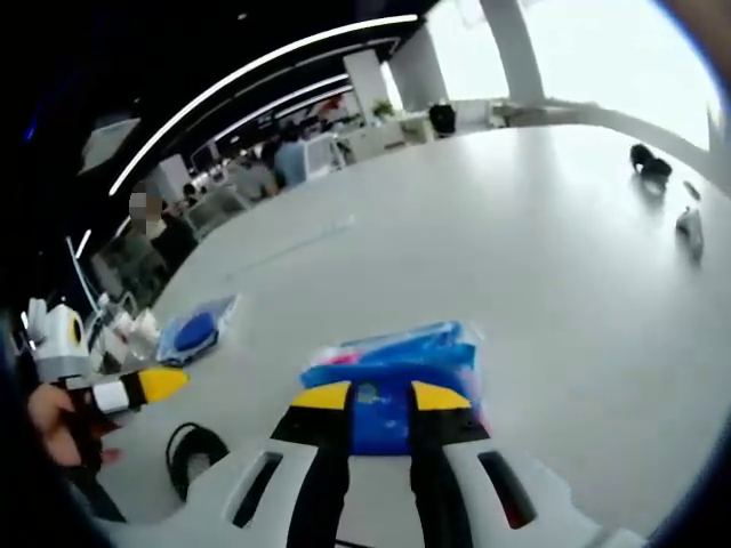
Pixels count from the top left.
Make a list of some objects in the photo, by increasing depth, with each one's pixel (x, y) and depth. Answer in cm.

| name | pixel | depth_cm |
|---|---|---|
| blue plastic package | [185, 338] | 31.3 |
| black office chair | [442, 117] | 181.9 |
| green potted plant | [383, 110] | 286.7 |

